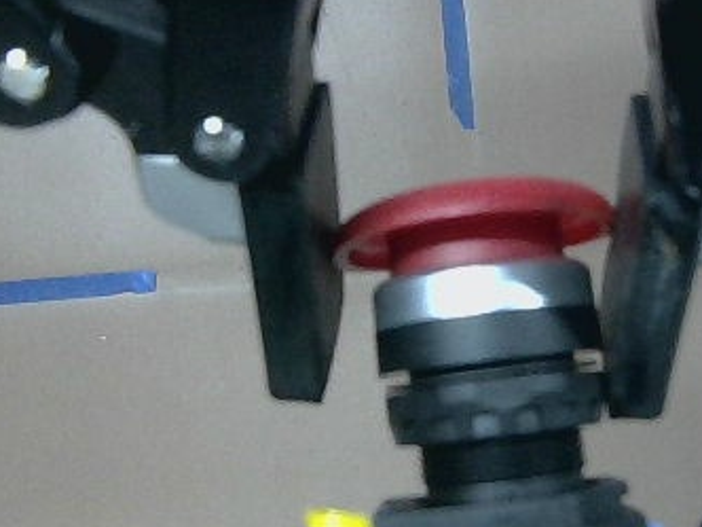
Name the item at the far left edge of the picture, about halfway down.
A strip of blue tape
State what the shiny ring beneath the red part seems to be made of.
It seems to be made of polished metal.
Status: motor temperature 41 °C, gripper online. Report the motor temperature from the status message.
41 °C
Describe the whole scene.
A black two-fingered gripper is positioned around a red mushroom-head push button with a shiny silver collar and a black body. The background is a plain tan surface with strips of blue tape on it. A bit of something bright yellow shows at the bottom edge.
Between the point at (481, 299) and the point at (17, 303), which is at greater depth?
the point at (17, 303)
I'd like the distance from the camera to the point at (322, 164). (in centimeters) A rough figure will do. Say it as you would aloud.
twelve centimetres
